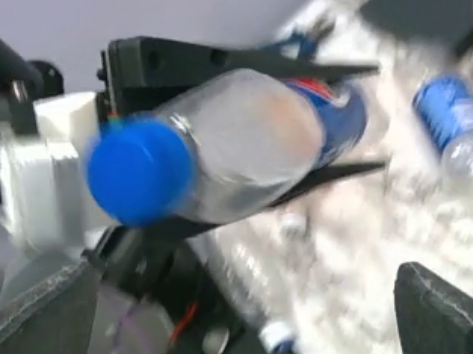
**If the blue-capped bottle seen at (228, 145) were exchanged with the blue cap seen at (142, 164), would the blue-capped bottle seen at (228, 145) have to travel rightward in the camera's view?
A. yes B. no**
B

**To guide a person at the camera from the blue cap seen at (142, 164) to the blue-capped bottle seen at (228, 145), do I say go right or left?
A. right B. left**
A

